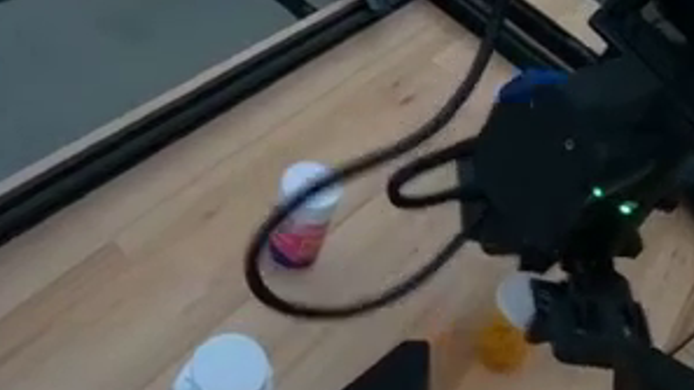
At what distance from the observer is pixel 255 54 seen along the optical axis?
0.65m

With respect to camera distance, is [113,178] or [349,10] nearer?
[113,178]

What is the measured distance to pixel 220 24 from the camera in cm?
202.1

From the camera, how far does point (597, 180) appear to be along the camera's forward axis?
1.039 feet

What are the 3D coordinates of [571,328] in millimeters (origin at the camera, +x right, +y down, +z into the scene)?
(117, 69, 380)

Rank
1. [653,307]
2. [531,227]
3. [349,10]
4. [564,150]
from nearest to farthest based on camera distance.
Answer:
[564,150]
[531,227]
[653,307]
[349,10]

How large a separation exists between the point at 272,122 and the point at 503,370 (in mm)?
271

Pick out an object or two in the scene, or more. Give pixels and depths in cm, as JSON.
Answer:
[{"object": "pink bottle", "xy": [304, 220], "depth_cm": 50.1}]

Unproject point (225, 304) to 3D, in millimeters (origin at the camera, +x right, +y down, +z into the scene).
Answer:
(-79, 74, 520)

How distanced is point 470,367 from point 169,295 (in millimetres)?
211

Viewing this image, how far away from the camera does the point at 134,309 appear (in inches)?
19.85

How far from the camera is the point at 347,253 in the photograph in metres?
0.57

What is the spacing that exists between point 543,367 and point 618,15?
0.961 ft

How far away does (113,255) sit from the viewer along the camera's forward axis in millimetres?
525

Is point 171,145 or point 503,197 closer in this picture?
point 503,197

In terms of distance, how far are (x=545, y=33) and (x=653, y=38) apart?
467 mm

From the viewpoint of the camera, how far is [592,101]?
0.31m

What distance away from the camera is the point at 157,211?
55.5 cm
